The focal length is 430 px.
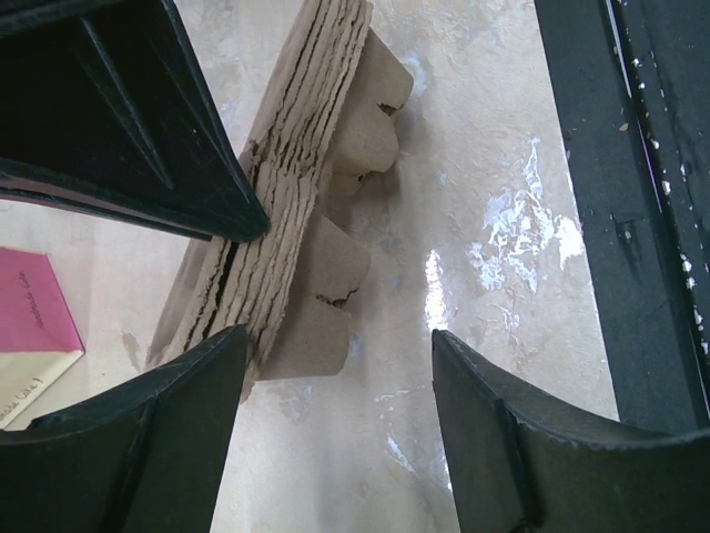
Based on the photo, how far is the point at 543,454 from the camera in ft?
0.209

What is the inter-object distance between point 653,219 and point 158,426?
9.59 inches

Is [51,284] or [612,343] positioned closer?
[612,343]

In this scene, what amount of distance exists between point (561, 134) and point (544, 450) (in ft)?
0.741

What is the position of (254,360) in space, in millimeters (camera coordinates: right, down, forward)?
(-40, 33, 159)

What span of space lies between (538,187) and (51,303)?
1.271ft

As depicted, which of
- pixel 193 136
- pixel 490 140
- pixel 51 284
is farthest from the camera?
pixel 51 284

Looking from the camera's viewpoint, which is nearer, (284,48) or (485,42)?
(284,48)

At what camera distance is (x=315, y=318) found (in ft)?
0.614

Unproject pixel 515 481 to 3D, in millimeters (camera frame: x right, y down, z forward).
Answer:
(27, 37, 74)

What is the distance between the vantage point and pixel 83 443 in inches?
2.41

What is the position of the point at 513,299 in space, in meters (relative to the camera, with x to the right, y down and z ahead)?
(0.085, 0.016, 0.243)

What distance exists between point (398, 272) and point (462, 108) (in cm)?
10.9

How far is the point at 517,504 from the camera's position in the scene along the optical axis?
0.073 m

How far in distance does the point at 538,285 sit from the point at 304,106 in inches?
6.12

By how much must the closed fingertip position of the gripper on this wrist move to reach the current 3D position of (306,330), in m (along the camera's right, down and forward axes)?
(-0.015, 0.001, 0.035)

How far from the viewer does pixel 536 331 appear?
0.775ft

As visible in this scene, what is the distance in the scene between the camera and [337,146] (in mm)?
206

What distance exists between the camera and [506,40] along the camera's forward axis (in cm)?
26.3

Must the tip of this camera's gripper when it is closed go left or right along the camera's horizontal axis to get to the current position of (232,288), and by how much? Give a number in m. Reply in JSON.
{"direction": "left", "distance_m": 0.037}

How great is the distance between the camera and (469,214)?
25.8cm

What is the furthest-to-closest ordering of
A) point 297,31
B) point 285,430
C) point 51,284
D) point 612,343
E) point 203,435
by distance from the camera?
point 51,284
point 285,430
point 612,343
point 297,31
point 203,435

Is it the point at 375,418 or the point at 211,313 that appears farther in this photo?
the point at 375,418

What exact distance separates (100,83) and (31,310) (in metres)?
0.310

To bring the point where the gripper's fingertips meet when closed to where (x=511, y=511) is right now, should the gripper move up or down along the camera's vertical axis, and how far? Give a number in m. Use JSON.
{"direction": "down", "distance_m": 0.018}

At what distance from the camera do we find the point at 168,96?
0.418ft

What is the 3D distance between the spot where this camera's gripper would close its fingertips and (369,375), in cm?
12.6
